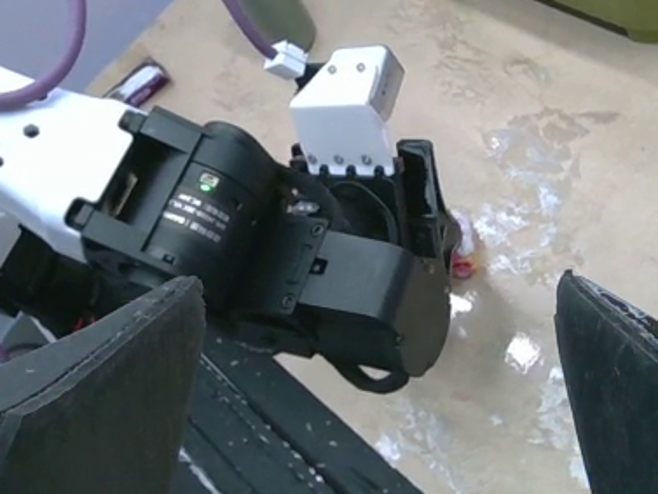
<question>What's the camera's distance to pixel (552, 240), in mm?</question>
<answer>approx. 531 millimetres</answer>
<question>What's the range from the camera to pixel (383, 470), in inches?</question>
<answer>approx. 19.9 inches</answer>
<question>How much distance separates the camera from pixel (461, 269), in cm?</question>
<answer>approx. 54.0 centimetres</answer>
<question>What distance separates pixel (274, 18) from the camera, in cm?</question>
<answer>approx. 68.9 centimetres</answer>
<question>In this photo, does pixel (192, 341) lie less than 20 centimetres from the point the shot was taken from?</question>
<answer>yes</answer>
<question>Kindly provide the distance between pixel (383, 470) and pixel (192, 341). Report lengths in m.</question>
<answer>approx. 0.393 metres</answer>
